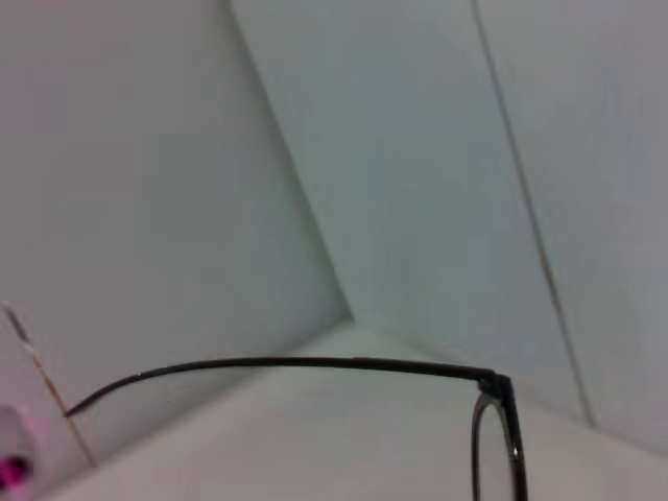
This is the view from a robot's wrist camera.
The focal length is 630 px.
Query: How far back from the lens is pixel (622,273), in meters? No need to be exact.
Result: Roughly 0.43 m from the viewpoint.
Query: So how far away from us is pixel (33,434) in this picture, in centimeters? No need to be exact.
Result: I'd say 71 cm.
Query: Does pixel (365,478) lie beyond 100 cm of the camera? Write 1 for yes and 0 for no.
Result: 0
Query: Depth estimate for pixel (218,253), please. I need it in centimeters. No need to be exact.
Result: Its depth is about 79 cm.
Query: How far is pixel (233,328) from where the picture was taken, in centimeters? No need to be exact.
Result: Depth: 82 cm.
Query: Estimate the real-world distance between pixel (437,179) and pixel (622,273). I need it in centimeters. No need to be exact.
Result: Estimated: 19 cm.
